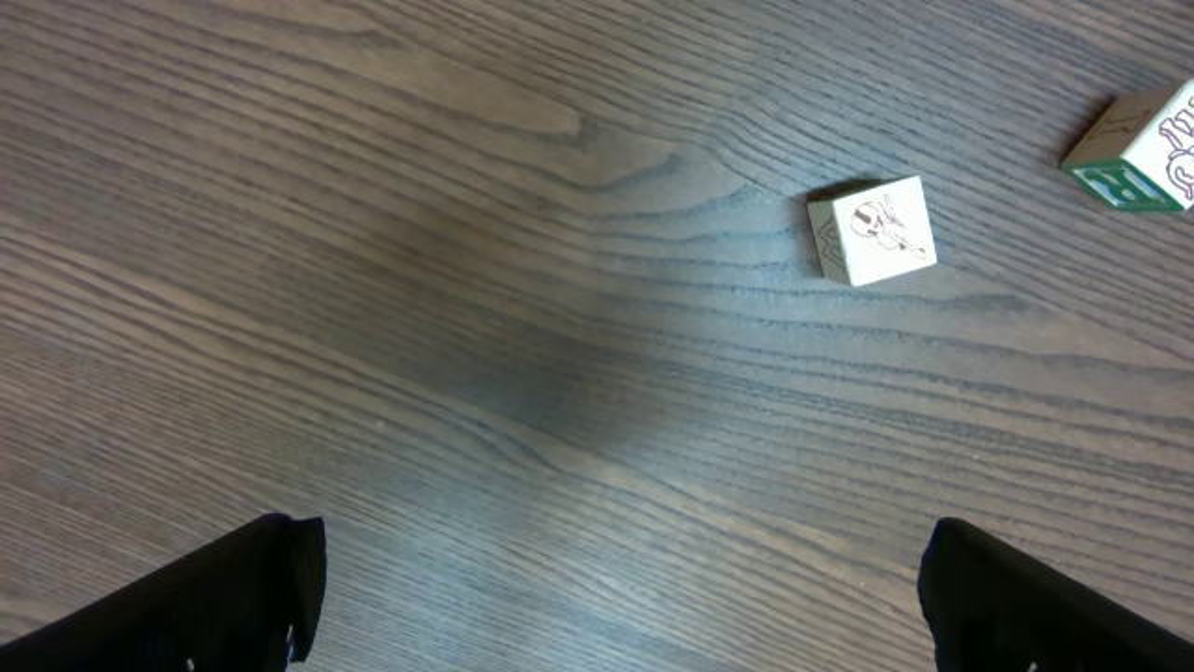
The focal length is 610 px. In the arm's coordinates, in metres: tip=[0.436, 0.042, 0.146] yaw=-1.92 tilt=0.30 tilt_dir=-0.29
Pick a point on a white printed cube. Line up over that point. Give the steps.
White printed cube: at (872, 230)
Spot straight below the gripper: (604, 361)
Offset right in the image ≈ 0.090 m
Offset up in the image ≈ 0.052 m
Image right, in the arm's axes = (cos(yaw), sin(yaw)) = (cos(-1.92), sin(-1.92)) = (-0.342, -0.940)
Image up, in the arm's axes = (-sin(yaw), cos(yaw)) = (0.940, -0.342)
Move = offset right × image right + offset up × image up = 0.090 × (-0.342, -0.940) + 0.052 × (0.940, -0.342) = (0.018, -0.102) m
New position = tip + move = (0.436, 0.042) + (0.018, -0.102) = (0.454, -0.060) m
Distance to move = √(0.018² + (-0.102)²) = 0.104 m
Lined up to begin with (within 0.02 m)? 0.104 ≥ 0.02, so no
